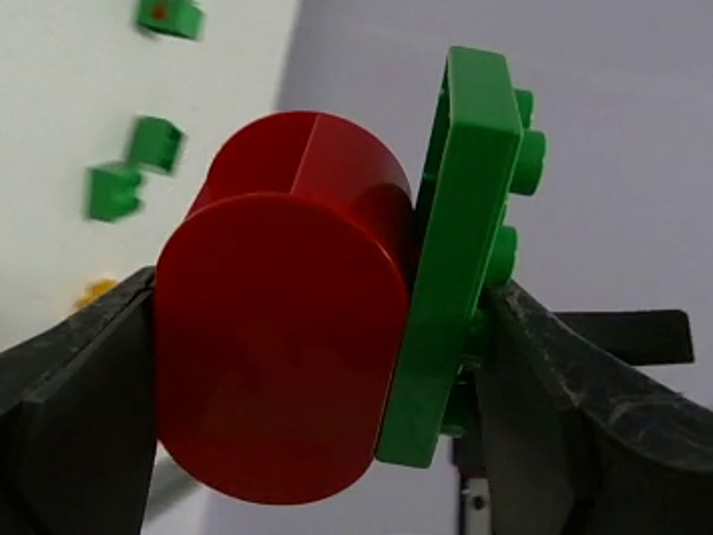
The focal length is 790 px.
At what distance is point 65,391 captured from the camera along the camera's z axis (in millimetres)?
91

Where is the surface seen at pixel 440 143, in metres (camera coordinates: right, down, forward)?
(0.013, -0.019, 0.121)

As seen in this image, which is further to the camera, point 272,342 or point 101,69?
point 101,69

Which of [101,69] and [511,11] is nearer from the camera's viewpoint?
[101,69]

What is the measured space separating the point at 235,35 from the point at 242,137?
0.54 metres

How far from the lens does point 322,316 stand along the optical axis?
0.397 ft

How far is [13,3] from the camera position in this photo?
0.36 meters

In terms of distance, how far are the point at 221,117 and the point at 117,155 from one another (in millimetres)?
170

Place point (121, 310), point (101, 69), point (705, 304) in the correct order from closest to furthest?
point (121, 310) < point (101, 69) < point (705, 304)

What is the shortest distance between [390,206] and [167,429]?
52 mm

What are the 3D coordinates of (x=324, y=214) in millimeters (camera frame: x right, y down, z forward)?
(-5, -8, 112)

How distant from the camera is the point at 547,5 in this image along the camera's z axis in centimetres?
80.1

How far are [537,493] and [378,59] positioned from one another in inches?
30.47

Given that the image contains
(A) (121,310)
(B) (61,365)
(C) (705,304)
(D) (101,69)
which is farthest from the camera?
(C) (705,304)

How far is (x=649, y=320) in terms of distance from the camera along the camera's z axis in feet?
1.04

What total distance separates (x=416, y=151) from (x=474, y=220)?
71.8 cm

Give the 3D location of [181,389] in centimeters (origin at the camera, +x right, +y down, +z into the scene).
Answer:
(-2.8, 1.9, 12.9)

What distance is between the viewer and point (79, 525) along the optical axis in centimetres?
9.6

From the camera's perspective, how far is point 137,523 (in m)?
0.12

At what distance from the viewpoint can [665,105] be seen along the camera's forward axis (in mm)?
782

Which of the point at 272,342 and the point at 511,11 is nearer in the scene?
the point at 272,342

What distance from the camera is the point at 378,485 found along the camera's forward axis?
829 millimetres
